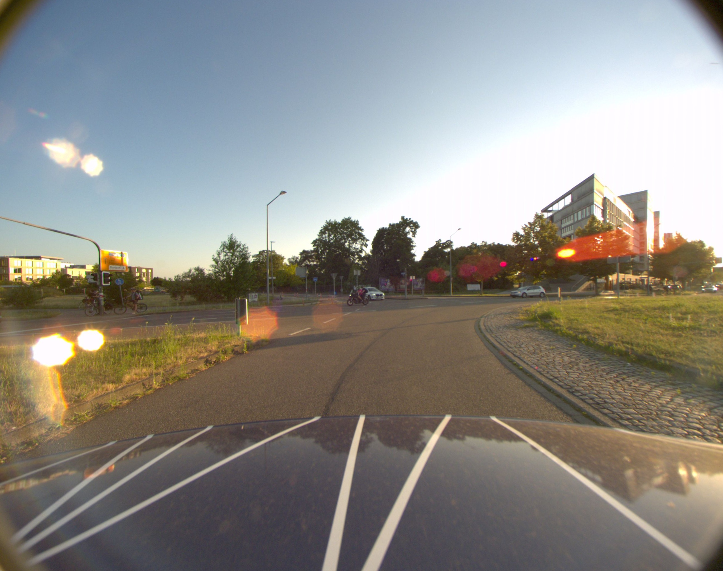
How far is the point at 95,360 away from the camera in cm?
541

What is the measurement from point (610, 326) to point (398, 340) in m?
6.37

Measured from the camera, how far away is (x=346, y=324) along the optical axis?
11159mm

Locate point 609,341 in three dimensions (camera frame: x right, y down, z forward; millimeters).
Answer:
(5778, 1238, 5945)

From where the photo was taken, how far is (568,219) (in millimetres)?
78205

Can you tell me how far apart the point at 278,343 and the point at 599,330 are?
922cm

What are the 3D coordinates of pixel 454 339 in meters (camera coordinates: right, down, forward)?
(2.71, 1.52, 7.50)

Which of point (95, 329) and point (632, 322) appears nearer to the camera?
point (632, 322)

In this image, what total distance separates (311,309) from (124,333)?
10613 millimetres

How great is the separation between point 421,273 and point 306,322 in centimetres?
5595

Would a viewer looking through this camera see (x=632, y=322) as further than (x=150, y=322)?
No

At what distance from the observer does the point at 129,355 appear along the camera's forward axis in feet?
18.5

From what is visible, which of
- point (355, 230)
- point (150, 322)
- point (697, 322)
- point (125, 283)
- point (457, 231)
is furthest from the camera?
point (355, 230)

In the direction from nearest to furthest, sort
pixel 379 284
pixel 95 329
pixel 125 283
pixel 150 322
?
1. pixel 95 329
2. pixel 150 322
3. pixel 125 283
4. pixel 379 284

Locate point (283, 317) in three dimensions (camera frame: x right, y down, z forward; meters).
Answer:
(-4.66, 1.69, 14.84)

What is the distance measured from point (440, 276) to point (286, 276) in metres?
44.2

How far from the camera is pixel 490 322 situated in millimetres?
10366

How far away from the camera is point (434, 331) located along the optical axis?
888cm

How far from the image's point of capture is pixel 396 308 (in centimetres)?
1855

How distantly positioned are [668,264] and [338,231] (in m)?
69.1

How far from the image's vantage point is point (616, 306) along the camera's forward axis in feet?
42.9

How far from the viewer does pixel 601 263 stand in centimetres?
3697

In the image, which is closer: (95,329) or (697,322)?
(697,322)
